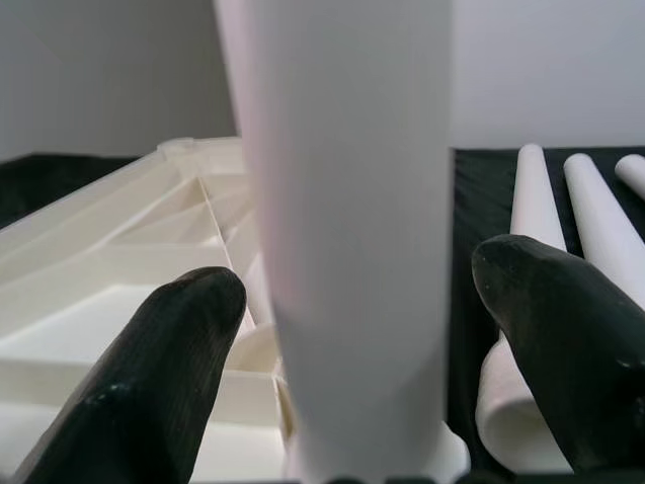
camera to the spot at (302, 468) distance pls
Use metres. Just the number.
0.115

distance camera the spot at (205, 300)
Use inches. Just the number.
3.2

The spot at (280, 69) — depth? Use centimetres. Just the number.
7.4

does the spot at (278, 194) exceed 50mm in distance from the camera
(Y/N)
Y

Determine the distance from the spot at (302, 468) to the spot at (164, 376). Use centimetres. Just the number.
7.0

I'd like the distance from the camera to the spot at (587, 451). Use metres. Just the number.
0.063

